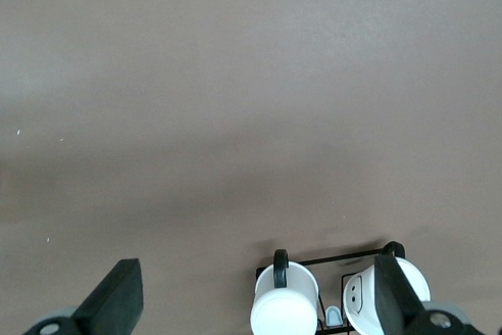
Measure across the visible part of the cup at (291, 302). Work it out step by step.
Actual size ≈ 8.1 cm
Edge pixels: (254, 301), (316, 303)
Size in pixels = √((316 - 254)² + (303 - 301)²) = 62 px
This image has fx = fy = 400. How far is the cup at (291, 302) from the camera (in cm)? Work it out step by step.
Depth = focal length · actual size / size in pixels = 400 · 8.1 / 62 = 52.3 cm
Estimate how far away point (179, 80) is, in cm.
62.2
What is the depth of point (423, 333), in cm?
9.9
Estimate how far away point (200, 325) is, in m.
0.679
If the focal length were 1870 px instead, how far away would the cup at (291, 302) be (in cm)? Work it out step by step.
Depth = focal length · actual size / size in pixels = 1870 · 8.1 / 62 = 244.3 cm
